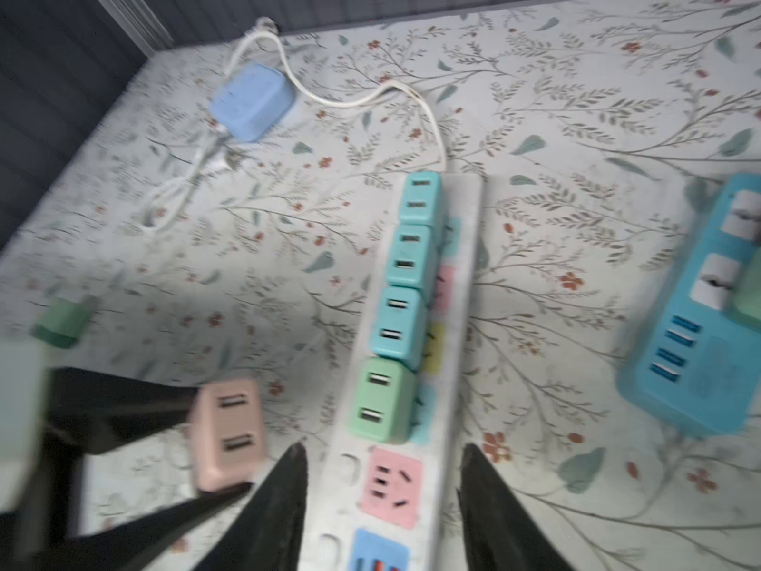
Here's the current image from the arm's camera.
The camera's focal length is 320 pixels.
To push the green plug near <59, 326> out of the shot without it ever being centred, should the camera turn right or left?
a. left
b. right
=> b.
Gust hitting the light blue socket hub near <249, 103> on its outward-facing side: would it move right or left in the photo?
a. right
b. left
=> a.
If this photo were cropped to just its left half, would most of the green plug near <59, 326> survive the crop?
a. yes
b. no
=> a.
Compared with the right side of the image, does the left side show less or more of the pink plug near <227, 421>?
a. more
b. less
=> a.
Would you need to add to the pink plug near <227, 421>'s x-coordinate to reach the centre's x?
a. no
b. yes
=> b.
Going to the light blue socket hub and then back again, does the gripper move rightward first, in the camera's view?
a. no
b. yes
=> a.
